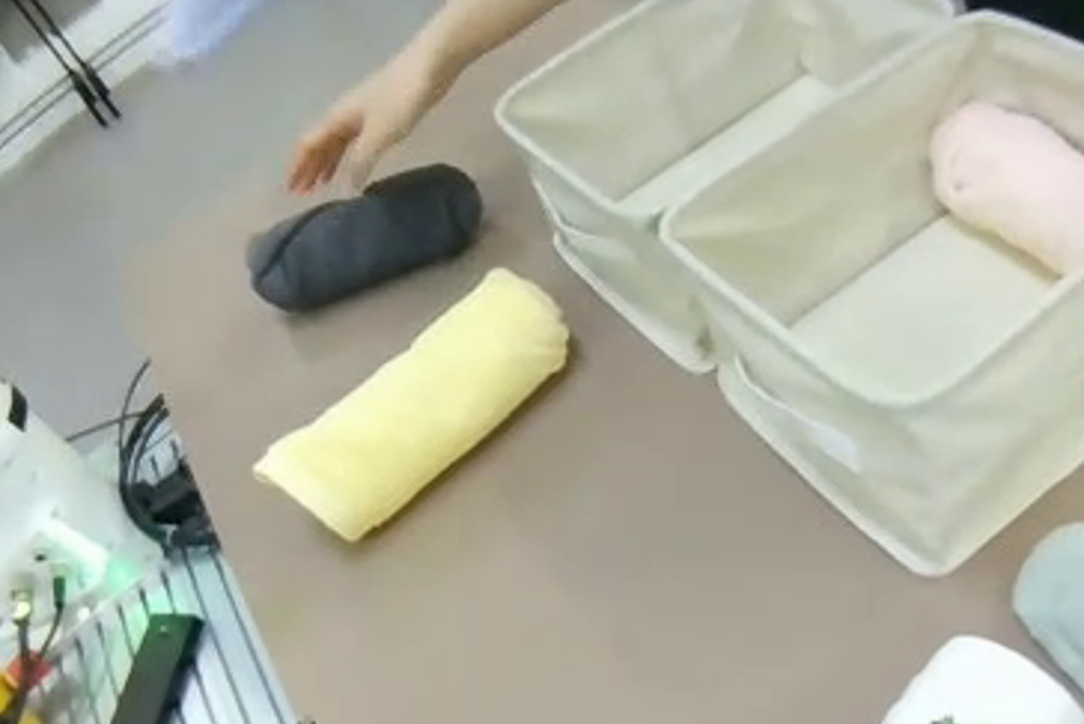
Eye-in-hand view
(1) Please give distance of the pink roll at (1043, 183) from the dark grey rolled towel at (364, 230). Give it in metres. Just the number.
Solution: 0.533
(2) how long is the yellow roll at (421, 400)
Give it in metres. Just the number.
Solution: 0.217
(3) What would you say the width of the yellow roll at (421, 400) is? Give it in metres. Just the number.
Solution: 0.082
